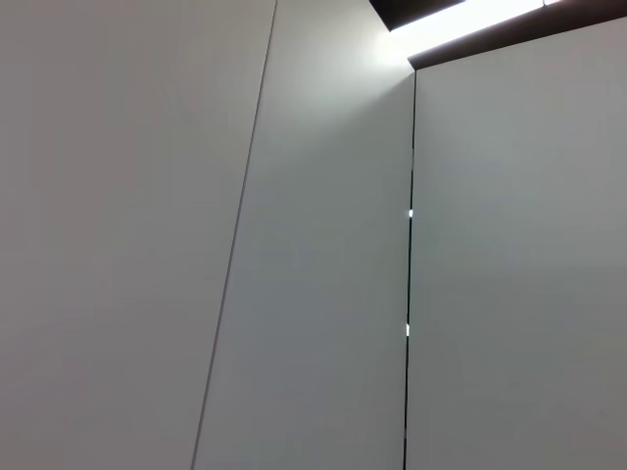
**Please compute the straight-line distance between the surface at column 143, row 387 and the surface at column 248, row 404. Roughly is fine. Use a full sentence.**
As the crow flies, the surface at column 143, row 387 to the surface at column 248, row 404 is 14cm.

**Measure the straight-line distance from the surface at column 68, row 271 to the surface at column 597, row 164. Roughly is fine. Use a full sentence.**
Measured point to point, the surface at column 68, row 271 and the surface at column 597, row 164 are 75cm apart.

**how far away is the surface at column 452, row 293 from the camera in this shot
Roughly is fine. Use a full sentence.**
The camera is separated from the surface at column 452, row 293 by 93cm.

**Say whether the surface at column 354, row 53 is located less than 67cm from the camera that shot this. (yes/no)**
no

**Can you tell me which is farther away, the surface at column 597, row 164 or the surface at column 32, row 139? Use a full sentence.**
Looking at the surface at column 597, row 164 and the surface at column 32, row 139, the one further back is the surface at column 597, row 164.

**Which is the closer of the two, the surface at column 143, row 387 or the surface at column 248, row 404? Use a full sentence.**
In this photo, of the surface at column 143, row 387 and the surface at column 248, row 404, the one closer to the camera is the surface at column 143, row 387.

**What's the distance from my viewpoint to the surface at column 68, row 271? Roughly is fine. Use a full sentence.**
Seen from the camera, the surface at column 68, row 271 lies at a depth of 40cm.

**Tell me the distance between the surface at column 354, row 53 and the surface at column 452, row 293. Roughly is fine. Use a full sentence.**
The straight-line distance between the surface at column 354, row 53 and the surface at column 452, row 293 is 40cm.

